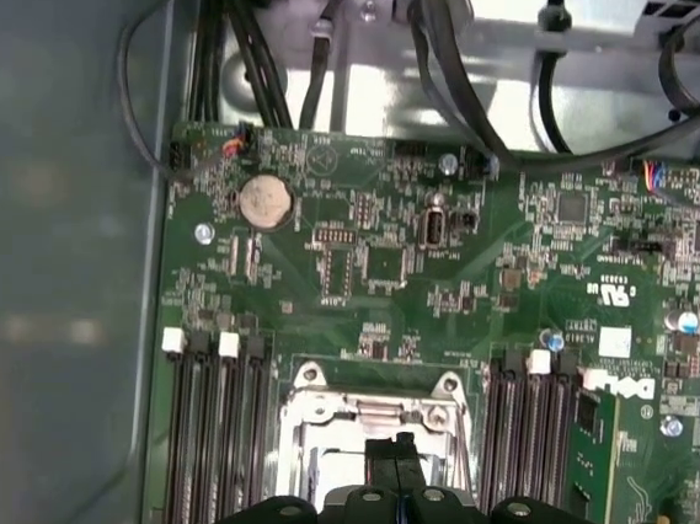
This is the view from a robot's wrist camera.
When the surface at (74, 506) and the surface at (43, 288) are compared by camera distance, the farther is the surface at (74, 506).
Relative to the camera, the surface at (81, 486) sits at a depth of 15.4 cm.
Relative to the camera, the surface at (85, 241) sits at a depth of 14.5 cm.
